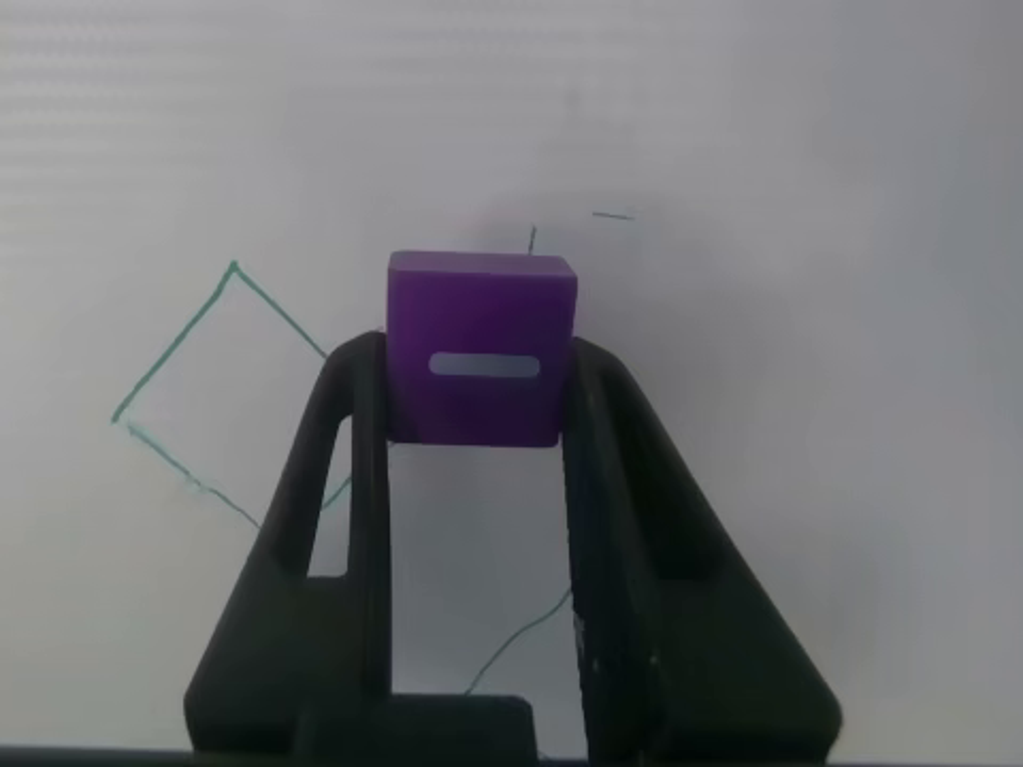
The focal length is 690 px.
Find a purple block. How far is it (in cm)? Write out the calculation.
Position in the image: (480, 305)
Opposite edges: (476, 443), (483, 253)
Apparent span = sqrt((483 - 476)^2 + (443 - 253)^2) = 190 px
Physical span: about 3.2 cm
Distance from the camera = focal length * physical span / apparent span = 690 * 3.2 / 190 = 11.6 cm
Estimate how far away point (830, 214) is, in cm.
13.8
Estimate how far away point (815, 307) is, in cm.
14.6
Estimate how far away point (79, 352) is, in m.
0.146
